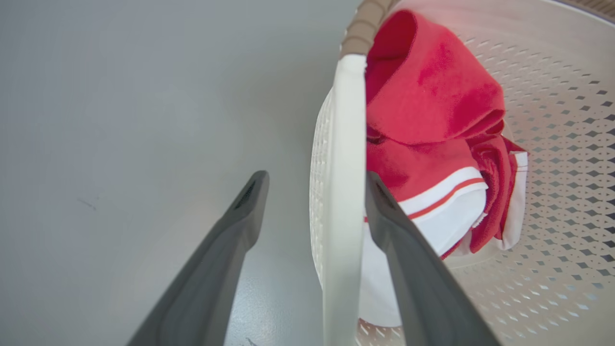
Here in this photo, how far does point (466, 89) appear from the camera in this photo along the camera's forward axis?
11.1 cm

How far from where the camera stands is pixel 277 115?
206mm

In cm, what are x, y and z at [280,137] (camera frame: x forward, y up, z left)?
(20.7, 2.5, 2.3)

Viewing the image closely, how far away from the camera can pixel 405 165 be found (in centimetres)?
11.2

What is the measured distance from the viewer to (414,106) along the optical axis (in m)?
0.106

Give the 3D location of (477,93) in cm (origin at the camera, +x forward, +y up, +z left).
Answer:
(11.1, 3.5, -8.3)

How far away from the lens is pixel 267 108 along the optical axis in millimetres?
204

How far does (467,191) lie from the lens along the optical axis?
0.127 m

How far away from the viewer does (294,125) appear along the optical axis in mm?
209

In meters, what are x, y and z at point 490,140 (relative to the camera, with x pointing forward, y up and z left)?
(0.170, 0.019, -0.136)

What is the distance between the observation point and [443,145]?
0.424 feet

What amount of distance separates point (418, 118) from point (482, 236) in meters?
0.149

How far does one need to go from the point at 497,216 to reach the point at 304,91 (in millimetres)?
191

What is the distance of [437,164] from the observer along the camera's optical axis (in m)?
0.121

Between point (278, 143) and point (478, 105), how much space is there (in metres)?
0.144
